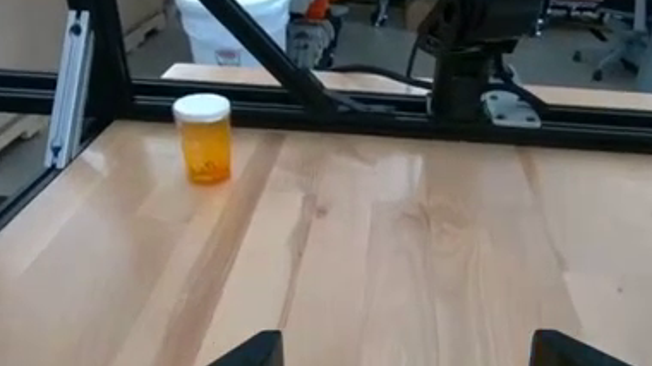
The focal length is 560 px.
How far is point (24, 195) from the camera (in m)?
0.46
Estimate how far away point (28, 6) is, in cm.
219.4
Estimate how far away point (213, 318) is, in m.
0.35
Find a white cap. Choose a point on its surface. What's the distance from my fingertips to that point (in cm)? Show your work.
Where the fingertips would meet: pixel (407, 350), depth: about 10.9 cm
White cap: pixel (199, 107), depth: about 45.3 cm
Ahead = object depth - fingertip depth = 45.3 - 10.9 = 34.4 cm
Right of the fingertips: about -13.5 cm
Down from the fingertips: about -13.9 cm
Distance = sqrt(ahead^2 + right^2 + down^2) = sqrt(34.4^2 + (-13.5)^2 + (-13.9)^2) = 39.5 cm
